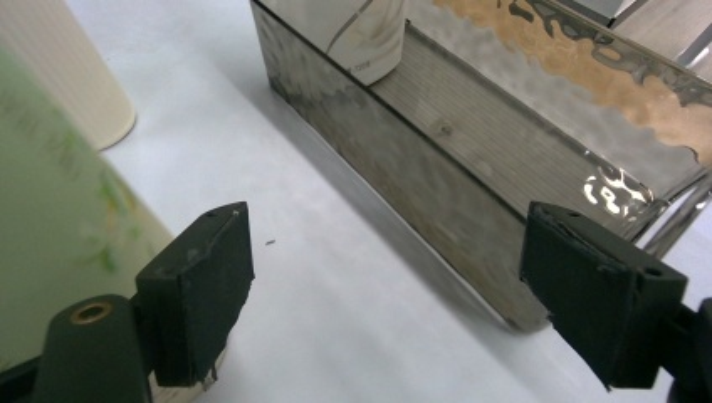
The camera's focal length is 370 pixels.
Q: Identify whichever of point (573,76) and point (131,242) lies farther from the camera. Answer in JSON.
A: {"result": "point (573,76)"}
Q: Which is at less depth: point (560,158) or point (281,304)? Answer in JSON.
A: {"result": "point (281,304)"}
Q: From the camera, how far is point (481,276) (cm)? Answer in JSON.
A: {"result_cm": 19.1}
